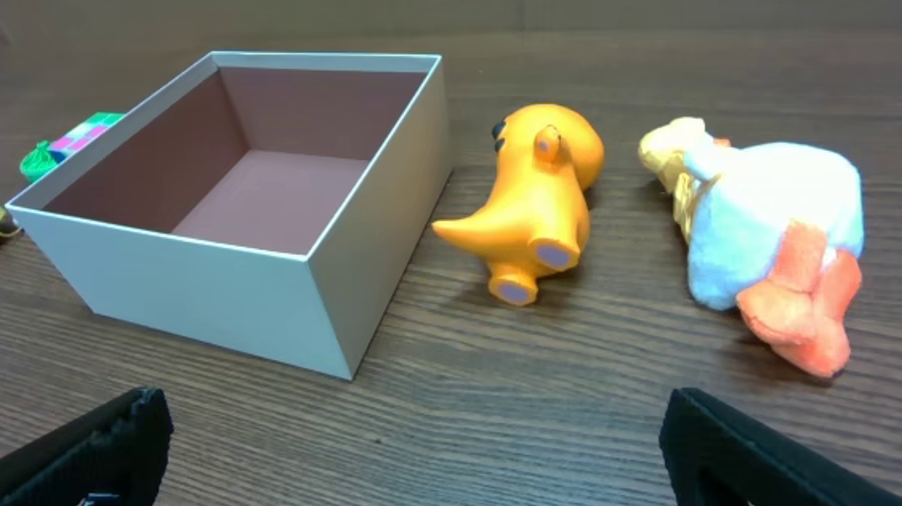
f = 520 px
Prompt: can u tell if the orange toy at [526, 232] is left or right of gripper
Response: right

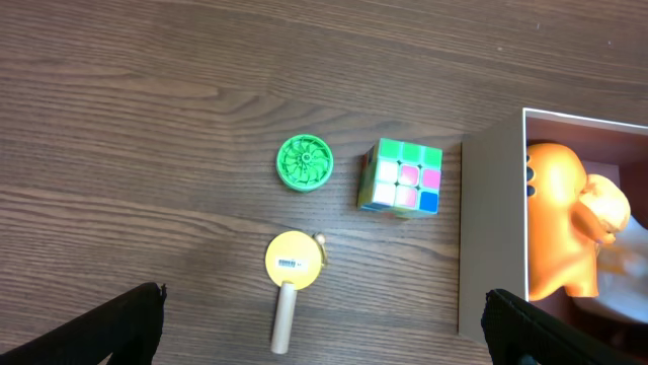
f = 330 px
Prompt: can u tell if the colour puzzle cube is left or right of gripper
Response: right

